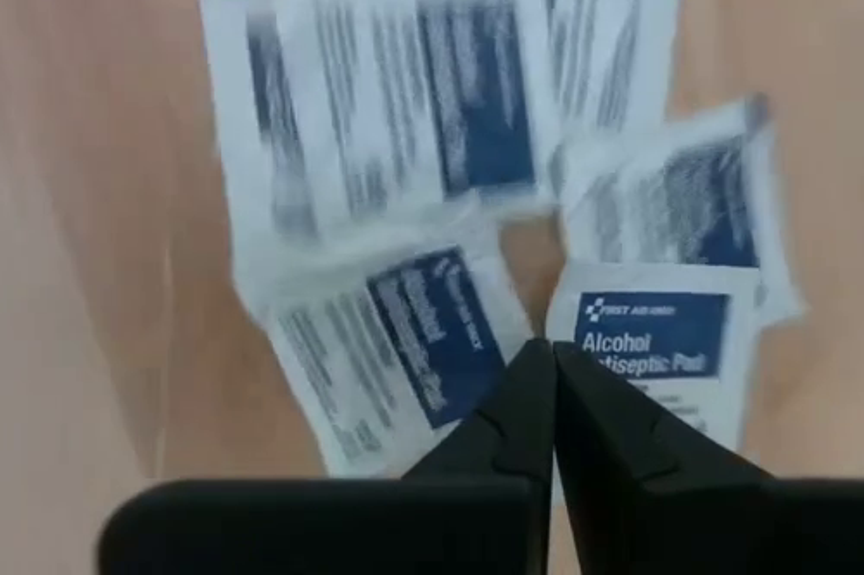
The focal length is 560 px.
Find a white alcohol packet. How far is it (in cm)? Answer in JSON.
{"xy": [667, 187], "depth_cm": 11.7}
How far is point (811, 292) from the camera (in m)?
0.13
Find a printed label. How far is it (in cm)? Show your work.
Pixel: (422, 292)
Edges: (397, 355), (485, 319)
Apparent size = √((485 − 397)² + (355 − 319)²) = 95 px
Actual size ≈ 1.9 cm
Distance = focal length × actual size ÷ apparent size = 560 × 1.9 ÷ 95 = 11.2 cm
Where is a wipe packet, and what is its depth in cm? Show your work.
Pixel: (396, 323)
Edges: (294, 395), (516, 294)
Apparent size = √((516 − 294)² + (395 − 294)²) = 244 px
Actual size ≈ 4.8 cm
Distance = focal length × actual size ÷ apparent size = 560 × 4.8 ÷ 244 = 11.0 cm
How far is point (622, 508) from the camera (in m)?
0.06
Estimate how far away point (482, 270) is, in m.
0.11
